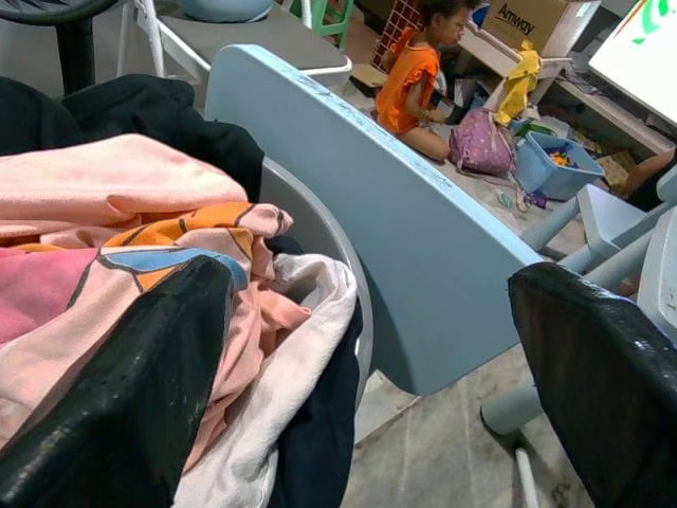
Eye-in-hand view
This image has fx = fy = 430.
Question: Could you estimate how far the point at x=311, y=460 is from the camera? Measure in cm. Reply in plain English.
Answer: Measured from the camera, the point at x=311, y=460 is 20.2 centimetres away.

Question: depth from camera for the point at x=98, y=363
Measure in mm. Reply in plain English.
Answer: The camera sees the point at x=98, y=363 at a depth of 61 millimetres.

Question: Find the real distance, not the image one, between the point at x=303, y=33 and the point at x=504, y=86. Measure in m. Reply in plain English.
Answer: From the point at x=303, y=33 to the point at x=504, y=86 it is 0.904 metres.

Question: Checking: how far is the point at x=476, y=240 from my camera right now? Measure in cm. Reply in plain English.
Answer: The point at x=476, y=240 appears at a camera distance of 34.6 centimetres.

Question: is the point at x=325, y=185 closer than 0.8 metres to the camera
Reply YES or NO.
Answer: YES

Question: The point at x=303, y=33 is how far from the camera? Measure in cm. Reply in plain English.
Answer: Measured from the camera, the point at x=303, y=33 is 105.3 centimetres away.

